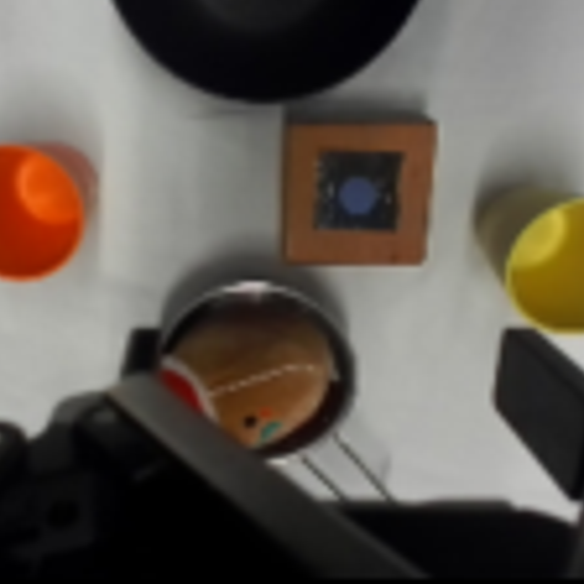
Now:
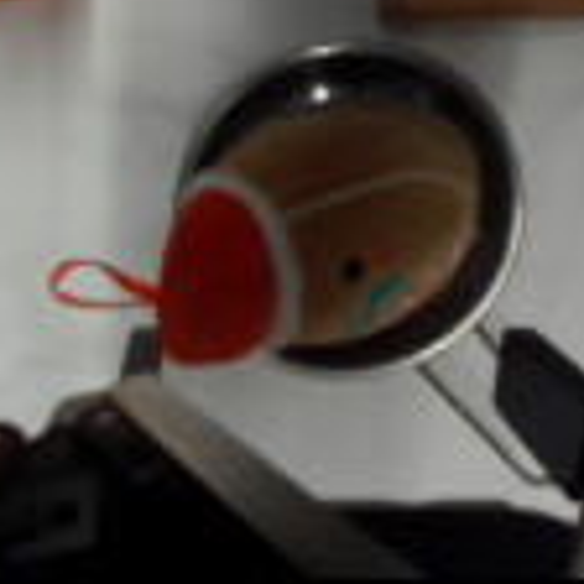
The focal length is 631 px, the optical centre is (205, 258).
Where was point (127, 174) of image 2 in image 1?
[122, 330]
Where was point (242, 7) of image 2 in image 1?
[195, 235]
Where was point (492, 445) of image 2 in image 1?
hidden
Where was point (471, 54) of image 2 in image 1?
[336, 266]
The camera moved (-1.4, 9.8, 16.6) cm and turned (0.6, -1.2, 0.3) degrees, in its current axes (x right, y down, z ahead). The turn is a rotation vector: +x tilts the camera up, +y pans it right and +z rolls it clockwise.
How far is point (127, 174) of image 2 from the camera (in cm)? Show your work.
In image 1: (122, 330)
Lens distortion: small
With the camera's turn undone = (122, 330) rotated by (-0.6, 1.2, -0.3) degrees = (136, 337)
Parallax in y = 337 - 174 = 163 px
Pixels from centre = 337 - 258 = 79 px
Depth = (focal length * move down - pixels from centre * move ahead) / parallax = (631 * 9.8 - 79 * 16.6) / 163 = (6183.8 - 1311.4) / 163 = 4872.4 / 163 = 29.9 cm
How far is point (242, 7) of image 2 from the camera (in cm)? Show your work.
In image 1: (195, 235)
Lens distortion: small
With the camera's turn undone = (195, 235) rotated by (-0.6, 1.2, -0.3) degrees = (208, 242)
Parallax in y = 242 - 7 = 235 px
Pixels from centre = 242 - 258 = -16 px
Depth = (focal length * move down - pixels from centre * move ahead) / parallax = (631 * 9.8 - (-16) * 16.6) / 235 = (6183.8 - (-265.6)) / 235 = 6449.4 / 235 = 27.4 cm
